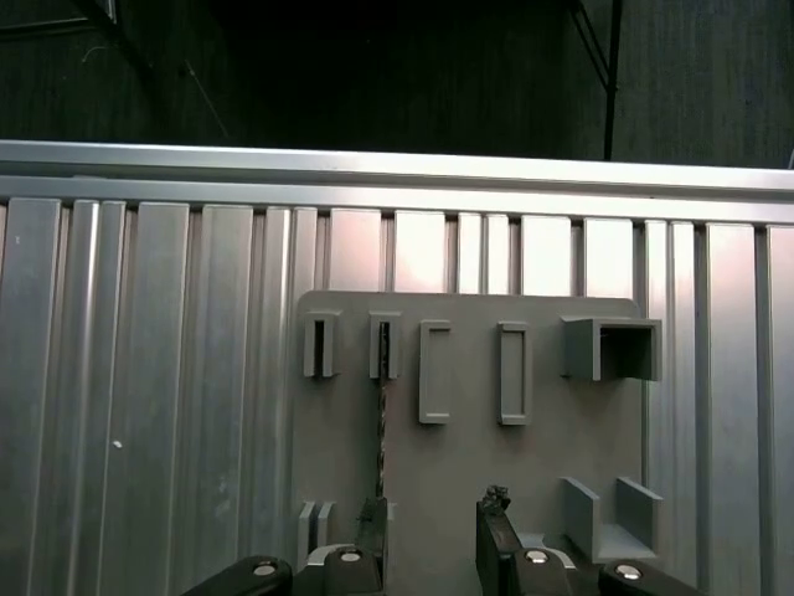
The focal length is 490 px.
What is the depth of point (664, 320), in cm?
30.5
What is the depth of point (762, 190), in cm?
31.1
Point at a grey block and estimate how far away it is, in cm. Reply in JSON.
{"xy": [622, 344], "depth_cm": 28.8}
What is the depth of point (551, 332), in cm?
29.6
